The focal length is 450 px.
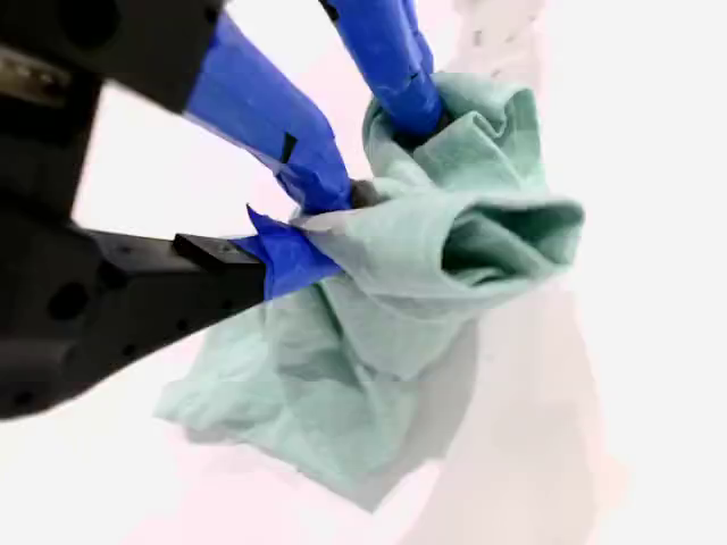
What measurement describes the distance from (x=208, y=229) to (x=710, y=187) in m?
0.276

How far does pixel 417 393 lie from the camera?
0.175 meters

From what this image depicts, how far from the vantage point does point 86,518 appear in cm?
25.5

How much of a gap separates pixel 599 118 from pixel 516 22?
0.082 meters

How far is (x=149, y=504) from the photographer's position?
23.3 centimetres

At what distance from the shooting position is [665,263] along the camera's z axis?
144 mm

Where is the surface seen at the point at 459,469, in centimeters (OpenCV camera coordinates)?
(3.2, 6.6, 15.5)

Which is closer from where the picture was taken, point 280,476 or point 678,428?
point 678,428

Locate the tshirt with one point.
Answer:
(375,376)

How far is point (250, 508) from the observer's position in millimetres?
197

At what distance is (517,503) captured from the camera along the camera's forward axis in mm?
141

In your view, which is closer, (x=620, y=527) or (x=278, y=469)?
(x=620, y=527)

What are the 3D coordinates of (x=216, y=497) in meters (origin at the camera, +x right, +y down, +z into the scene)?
(-0.071, 0.104, 0.210)

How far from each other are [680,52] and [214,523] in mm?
279

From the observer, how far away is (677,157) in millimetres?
155

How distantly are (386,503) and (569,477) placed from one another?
66mm

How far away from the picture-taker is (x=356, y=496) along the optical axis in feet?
0.566
